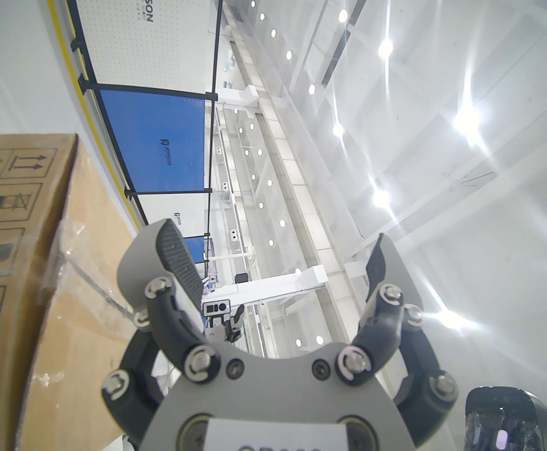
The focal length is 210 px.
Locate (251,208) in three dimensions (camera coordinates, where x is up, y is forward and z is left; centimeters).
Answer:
(67.7, 825.8, 111.1)

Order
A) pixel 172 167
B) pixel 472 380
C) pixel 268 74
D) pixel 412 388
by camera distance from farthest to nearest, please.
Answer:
1. pixel 268 74
2. pixel 472 380
3. pixel 172 167
4. pixel 412 388

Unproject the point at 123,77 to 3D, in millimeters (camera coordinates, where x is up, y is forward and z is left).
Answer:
(1312, 1695, 1385)

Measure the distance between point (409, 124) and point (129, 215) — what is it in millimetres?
5420

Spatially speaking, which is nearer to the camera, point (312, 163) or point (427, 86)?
point (427, 86)

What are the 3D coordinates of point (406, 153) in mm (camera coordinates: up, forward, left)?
(1536, 4301, -2740)

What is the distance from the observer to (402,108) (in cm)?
420.0

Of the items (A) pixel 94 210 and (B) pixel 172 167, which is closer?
(A) pixel 94 210

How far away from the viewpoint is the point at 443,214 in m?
3.903

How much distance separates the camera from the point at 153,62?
1659 millimetres

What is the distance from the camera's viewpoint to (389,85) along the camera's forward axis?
4.350 metres

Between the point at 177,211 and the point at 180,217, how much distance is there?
0.550 feet

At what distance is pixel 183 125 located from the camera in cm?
216.4

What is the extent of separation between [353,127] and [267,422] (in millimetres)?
6231

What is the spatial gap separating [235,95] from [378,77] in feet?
17.014

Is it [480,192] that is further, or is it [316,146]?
[316,146]

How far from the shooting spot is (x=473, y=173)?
3445 millimetres

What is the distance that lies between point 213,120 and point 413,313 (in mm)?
2526

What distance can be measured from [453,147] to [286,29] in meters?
7.040

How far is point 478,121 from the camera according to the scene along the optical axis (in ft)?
10.521

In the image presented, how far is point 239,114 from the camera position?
8.865m

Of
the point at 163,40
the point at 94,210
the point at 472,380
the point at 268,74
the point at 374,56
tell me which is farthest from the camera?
the point at 268,74

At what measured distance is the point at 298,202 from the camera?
21.260 feet
